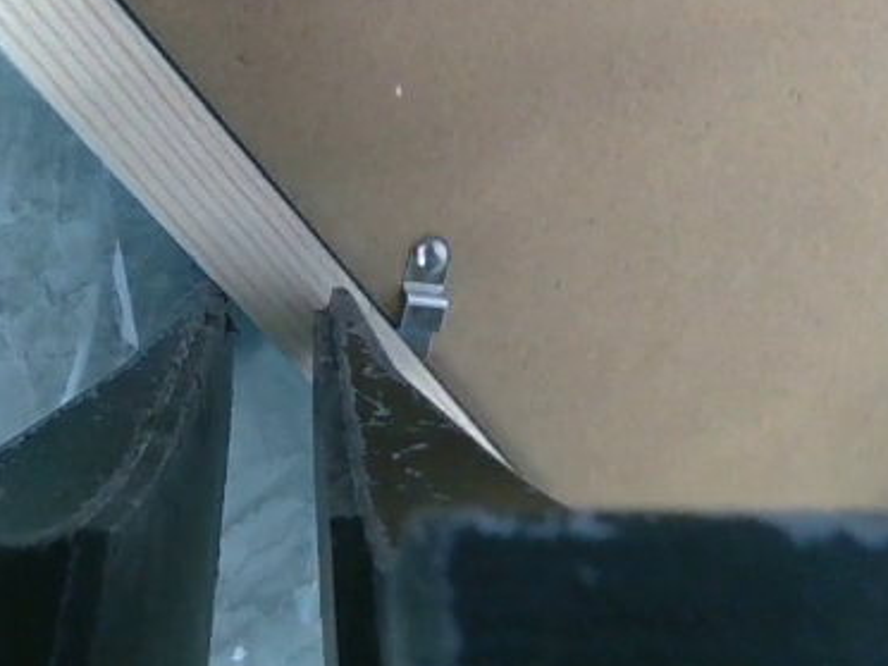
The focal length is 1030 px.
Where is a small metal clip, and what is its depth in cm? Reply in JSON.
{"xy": [428, 261], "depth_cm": 17.0}
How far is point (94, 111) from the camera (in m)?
0.133
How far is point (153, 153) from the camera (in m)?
0.137
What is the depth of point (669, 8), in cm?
17.4
